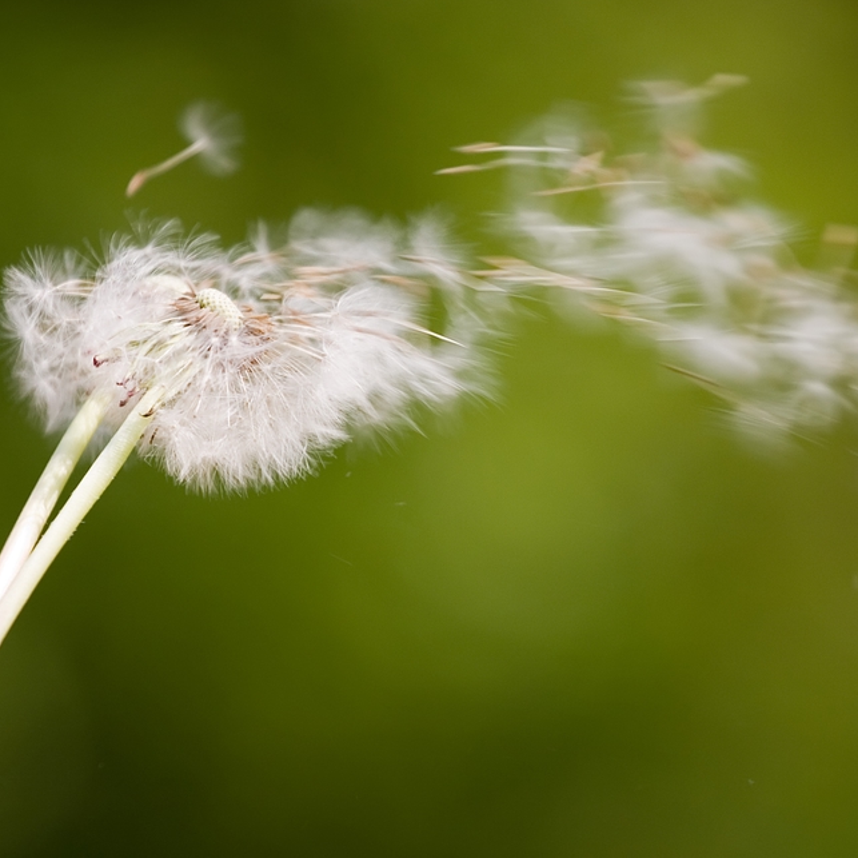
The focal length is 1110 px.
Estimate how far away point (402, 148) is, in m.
0.179
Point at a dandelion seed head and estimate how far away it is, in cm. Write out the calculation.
Pixel: (246, 342)
Edges: (15, 347), (486, 327)
Size in the image = √((486 − 15)² + (347 − 327)²) = 471 px
True size ≈ 5.3 cm
Depth = focal length × true size ÷ size in the image = 1110 × 5.3 ÷ 471 = 12.5 cm
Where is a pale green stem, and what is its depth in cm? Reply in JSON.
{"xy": [32, 515], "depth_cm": 10.6}
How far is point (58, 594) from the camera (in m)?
0.178
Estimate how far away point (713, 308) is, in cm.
14.8
